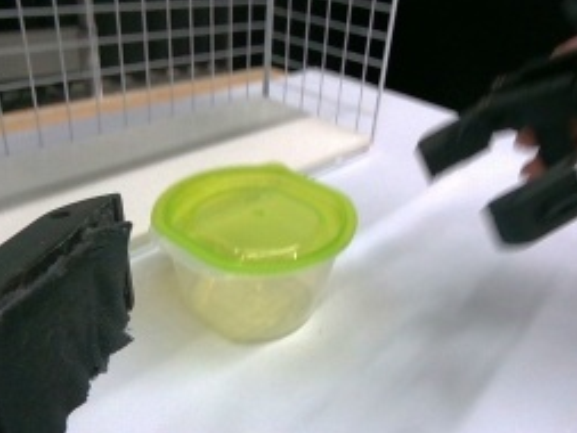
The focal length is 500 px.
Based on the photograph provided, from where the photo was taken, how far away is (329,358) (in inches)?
10.44

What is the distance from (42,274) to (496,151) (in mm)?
543

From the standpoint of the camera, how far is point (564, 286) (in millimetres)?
334

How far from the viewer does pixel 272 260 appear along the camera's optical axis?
0.24 meters

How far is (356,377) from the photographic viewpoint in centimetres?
25.6

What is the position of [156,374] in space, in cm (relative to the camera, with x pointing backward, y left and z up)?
(-25.0, 6.4, -7.7)

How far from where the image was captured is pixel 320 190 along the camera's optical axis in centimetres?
29.5

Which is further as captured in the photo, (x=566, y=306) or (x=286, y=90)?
(x=286, y=90)

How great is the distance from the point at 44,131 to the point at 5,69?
9.9 cm

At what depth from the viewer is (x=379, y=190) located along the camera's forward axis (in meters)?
0.43

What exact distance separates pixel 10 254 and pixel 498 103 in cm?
24.3

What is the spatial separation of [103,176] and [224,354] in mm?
190

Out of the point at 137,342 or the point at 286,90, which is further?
the point at 286,90

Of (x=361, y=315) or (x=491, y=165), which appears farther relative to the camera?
(x=491, y=165)

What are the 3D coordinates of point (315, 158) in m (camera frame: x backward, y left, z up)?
(-0.447, -0.026, 0.053)

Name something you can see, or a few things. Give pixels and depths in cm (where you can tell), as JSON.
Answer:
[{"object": "tub", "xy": [254, 249], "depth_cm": 24.8}, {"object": "white wire rack", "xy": [69, 28]}]

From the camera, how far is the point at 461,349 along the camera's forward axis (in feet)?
0.91

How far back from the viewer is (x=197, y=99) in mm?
546
